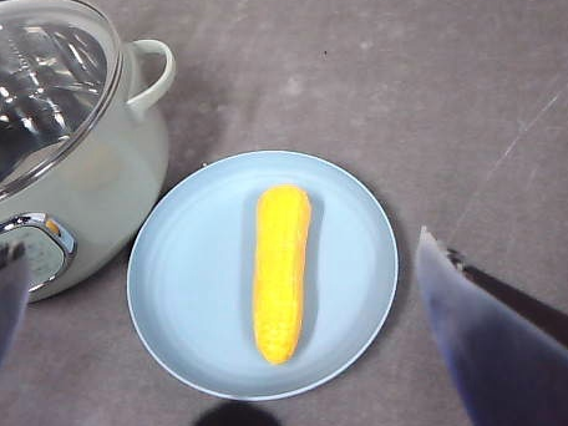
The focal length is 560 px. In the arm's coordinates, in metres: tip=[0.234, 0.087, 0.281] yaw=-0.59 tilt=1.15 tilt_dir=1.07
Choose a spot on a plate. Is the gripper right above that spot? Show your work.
Plate: at (194, 275)
Spot straight below the gripper: below the picture
Error right in the picture ≈ -0.074 m
Error up in the picture ≈ 0.160 m
Picture right, in the arm's axes = (cos(yaw), sin(yaw)) = (cos(-0.59), sin(-0.59)) = (0.831, -0.556)
Picture up, in the arm's axes = (-sin(yaw), cos(yaw)) = (0.556, 0.831)
Move = error right × picture right + error up × picture up = -0.074 × (0.831, -0.556) + 0.160 × (0.556, 0.831) = (0.027, 0.174) m
Goal = tip + move = (0.234, 0.087) + (0.027, 0.174) = (0.261, 0.261) m
Distance to move = √(0.027² + 0.174²) = 0.176 m
Lined up (within 0.02 m)? 0.176 ≥ 0.02, so no
